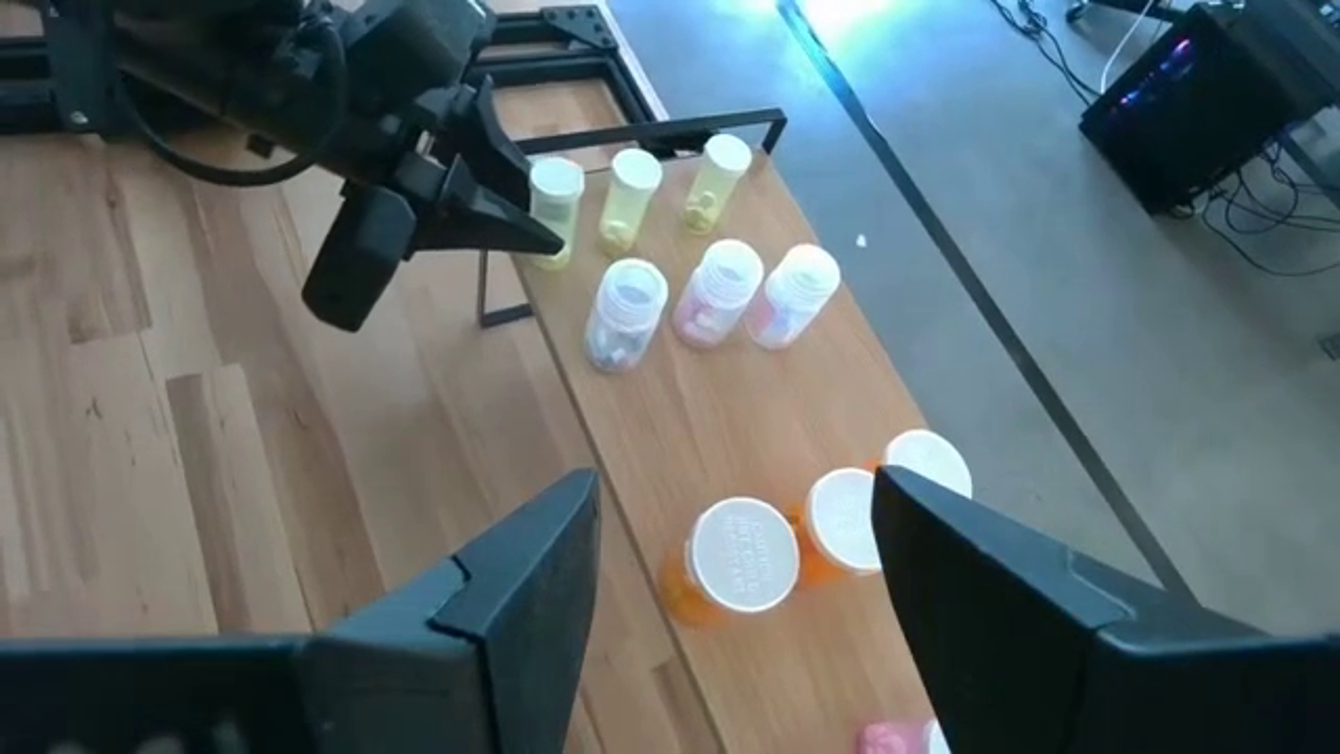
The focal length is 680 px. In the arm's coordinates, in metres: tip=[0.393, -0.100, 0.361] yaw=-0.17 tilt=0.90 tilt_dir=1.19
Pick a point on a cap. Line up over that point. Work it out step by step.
Cap: at (742, 543)
Where the gripper would land: (547, 689)
Gap right in the image ≈ 0.054 m
Gap up in the image ≈ 0.038 m
Image right, in the arm's axes = (cos(yaw), sin(yaw)) = (cos(-0.17), sin(-0.17)) = (0.986, -0.169)
Image up, in the arm's axes = (-sin(yaw), cos(yaw)) = (0.169, 0.986)
Move = gap right × image right + gap up × image up = 0.054 × (0.986, -0.169) + 0.038 × (0.169, 0.986) = (0.060, 0.028) m
New position = tip + move = (0.393, -0.100) + (0.060, 0.028) = (0.453, -0.072) m
Distance to move = √(0.060² + 0.028²) = 0.066 m
Lined up already (within 0.02 m)? 0.066 ≥ 0.02, so no
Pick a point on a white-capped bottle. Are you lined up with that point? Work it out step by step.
White-capped bottle: at (727, 275)
Where the gripper would land: (547, 689)
Gap right in the image ≈ 0.053 m
Gap up in the image ≈ 0.175 m
Image right, in the arm's axes = (cos(yaw), sin(yaw)) = (cos(-0.17), sin(-0.17)) = (0.986, -0.169)
Image up, in the arm's axes = (-sin(yaw), cos(yaw)) = (0.169, 0.986)
Move = gap right × image right + gap up × image up = 0.053 × (0.986, -0.169) + 0.175 × (0.169, 0.986) = (0.082, 0.164) m
New position = tip + move = (0.393, -0.100) + (0.082, 0.164) = (0.475, 0.064) m
Distance to move = √(0.082² + 0.164²) = 0.183 m
Lined up (within 0.02 m)? 0.183 ≥ 0.02, so no
